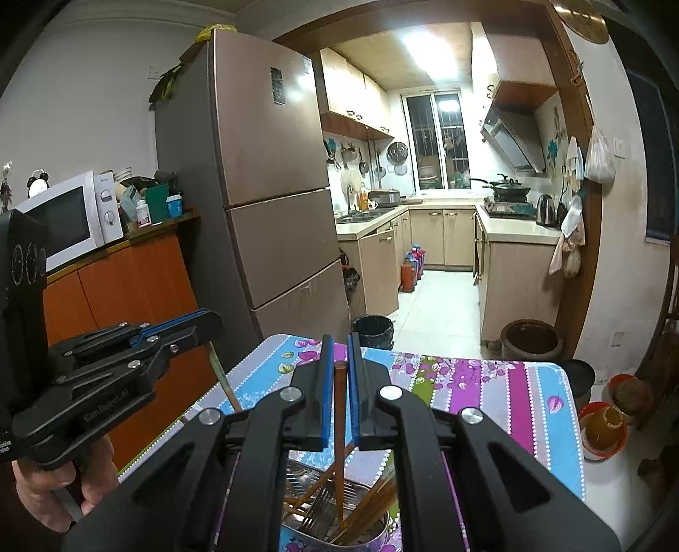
The photo places the refrigerator located at [272, 204] at a depth of 0.874 metres.
Relative to the camera, point [291, 190] sits at a depth of 0.951 metres.
Checking point [306, 347] against point [440, 210], the farther from the camera turns out to be point [440, 210].
A string stretched from point [380, 227] to the refrigerator located at [272, 204] would measure 1.326 metres.
